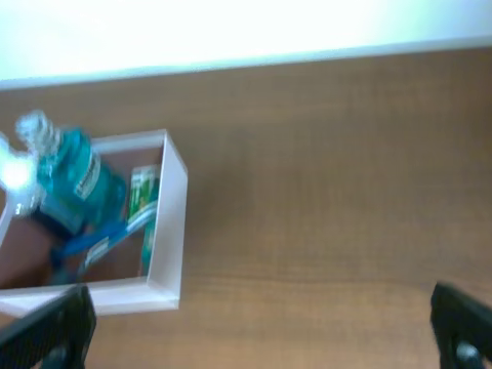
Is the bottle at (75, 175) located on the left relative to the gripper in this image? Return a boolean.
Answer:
True
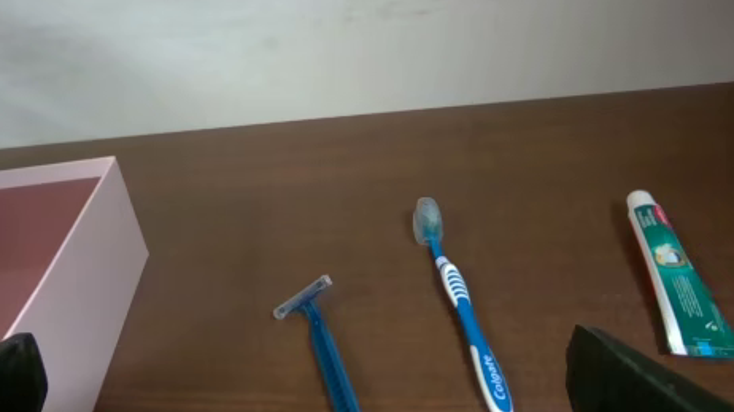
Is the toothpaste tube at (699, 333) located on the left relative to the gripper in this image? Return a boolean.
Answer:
False
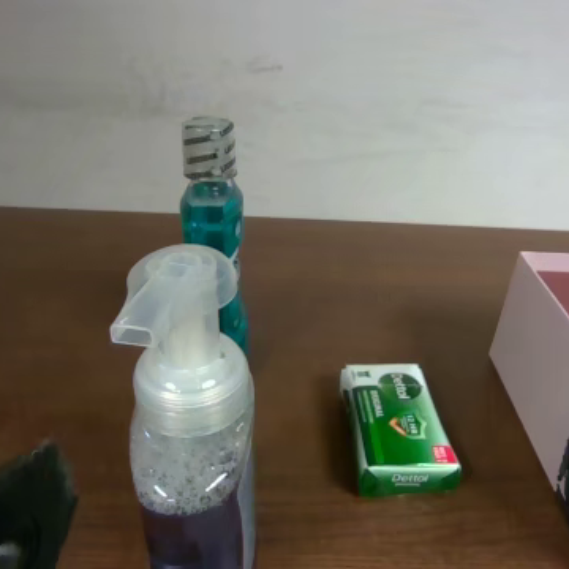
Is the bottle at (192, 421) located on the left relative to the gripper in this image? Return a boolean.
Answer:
True
